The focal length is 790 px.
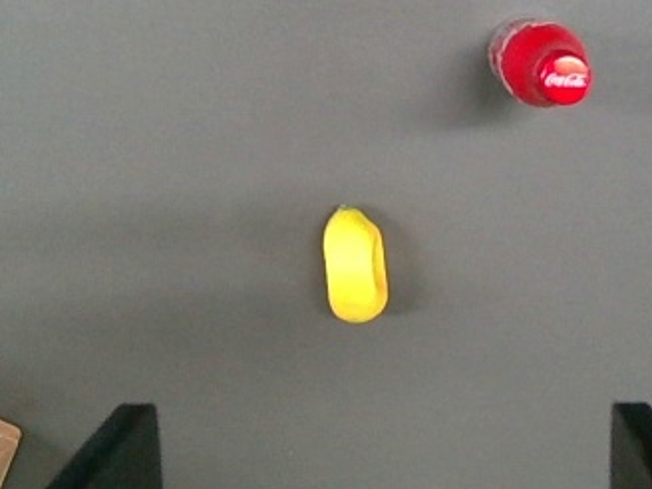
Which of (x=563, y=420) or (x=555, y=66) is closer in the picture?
(x=555, y=66)

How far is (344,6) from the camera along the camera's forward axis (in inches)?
21.70

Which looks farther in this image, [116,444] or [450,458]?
[450,458]

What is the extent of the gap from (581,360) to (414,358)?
13.4cm

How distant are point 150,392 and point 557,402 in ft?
1.087

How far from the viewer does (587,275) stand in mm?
604

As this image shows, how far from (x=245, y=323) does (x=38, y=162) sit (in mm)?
194

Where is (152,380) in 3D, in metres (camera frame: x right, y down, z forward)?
(-0.136, 0.106, 0.673)

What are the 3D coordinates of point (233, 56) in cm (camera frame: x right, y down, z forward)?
(-6.7, -13.6, 57.1)

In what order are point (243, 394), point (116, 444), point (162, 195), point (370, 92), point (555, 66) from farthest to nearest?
point (243, 394) > point (162, 195) > point (370, 92) > point (555, 66) > point (116, 444)

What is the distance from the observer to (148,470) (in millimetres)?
147

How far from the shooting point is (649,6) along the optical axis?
1.742ft

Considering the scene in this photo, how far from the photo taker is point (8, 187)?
0.620 metres

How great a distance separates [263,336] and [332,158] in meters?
0.156

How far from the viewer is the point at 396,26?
1.810 feet

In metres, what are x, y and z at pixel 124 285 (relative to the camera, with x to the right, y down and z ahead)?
(-0.152, 0.029, 0.638)

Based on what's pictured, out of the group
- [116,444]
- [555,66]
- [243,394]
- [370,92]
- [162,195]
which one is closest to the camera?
[116,444]

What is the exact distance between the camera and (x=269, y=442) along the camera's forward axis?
67.3cm

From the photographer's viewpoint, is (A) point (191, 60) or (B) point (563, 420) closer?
(A) point (191, 60)

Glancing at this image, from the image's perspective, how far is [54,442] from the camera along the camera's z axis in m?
0.701

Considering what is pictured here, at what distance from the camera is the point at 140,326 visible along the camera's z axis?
64.9cm

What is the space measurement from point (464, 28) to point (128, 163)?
0.267 meters

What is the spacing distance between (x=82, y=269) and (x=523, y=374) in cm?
35.3
